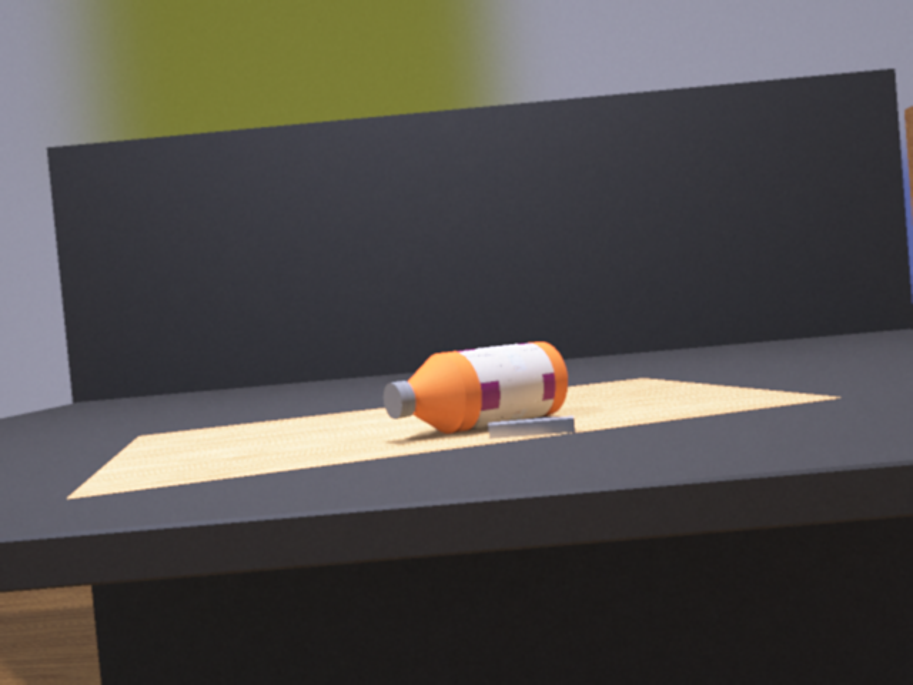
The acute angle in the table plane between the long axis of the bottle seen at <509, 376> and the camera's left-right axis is 34°.
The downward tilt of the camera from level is 1°.
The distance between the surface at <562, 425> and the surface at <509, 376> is 7cm.
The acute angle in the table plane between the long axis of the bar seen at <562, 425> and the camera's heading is 88°.
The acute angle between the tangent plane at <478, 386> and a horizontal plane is 81°.
